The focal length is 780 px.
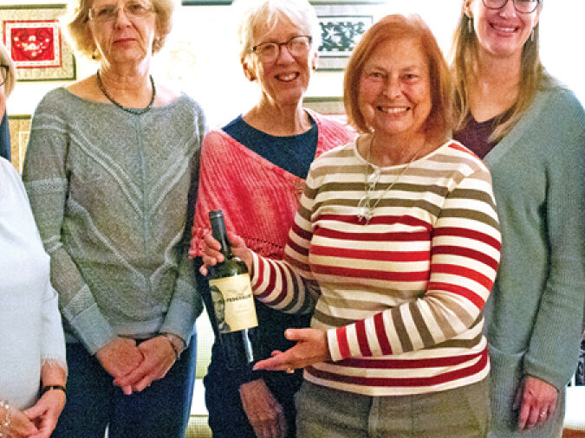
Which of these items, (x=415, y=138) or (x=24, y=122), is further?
(x=24, y=122)

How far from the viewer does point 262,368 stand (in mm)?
1498

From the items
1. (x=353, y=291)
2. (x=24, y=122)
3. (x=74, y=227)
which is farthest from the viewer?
(x=24, y=122)

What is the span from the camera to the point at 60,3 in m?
4.16

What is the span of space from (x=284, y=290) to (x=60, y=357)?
1.55ft

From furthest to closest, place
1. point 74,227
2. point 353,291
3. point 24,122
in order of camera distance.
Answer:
point 24,122 → point 74,227 → point 353,291

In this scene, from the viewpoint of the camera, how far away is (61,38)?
4.26 metres

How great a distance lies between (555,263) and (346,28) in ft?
9.56

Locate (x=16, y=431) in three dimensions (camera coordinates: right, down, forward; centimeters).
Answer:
(-51, 39, 145)

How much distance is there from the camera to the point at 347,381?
4.65ft

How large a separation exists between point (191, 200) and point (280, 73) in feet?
1.15

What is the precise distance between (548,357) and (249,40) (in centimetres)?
92

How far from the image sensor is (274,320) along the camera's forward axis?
170 centimetres

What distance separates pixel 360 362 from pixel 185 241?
544mm

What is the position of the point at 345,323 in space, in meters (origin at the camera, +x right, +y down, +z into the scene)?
(0.10, 0.19, 1.43)

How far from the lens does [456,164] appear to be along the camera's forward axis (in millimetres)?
1409

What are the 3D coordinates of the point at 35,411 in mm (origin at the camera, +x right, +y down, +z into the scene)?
(-493, 369, 1505)

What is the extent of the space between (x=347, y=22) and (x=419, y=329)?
315 cm

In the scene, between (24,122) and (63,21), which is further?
(24,122)

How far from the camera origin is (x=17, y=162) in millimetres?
4202

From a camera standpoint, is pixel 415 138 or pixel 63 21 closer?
pixel 415 138

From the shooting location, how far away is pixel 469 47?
174 cm

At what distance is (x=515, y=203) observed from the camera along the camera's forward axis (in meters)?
1.55
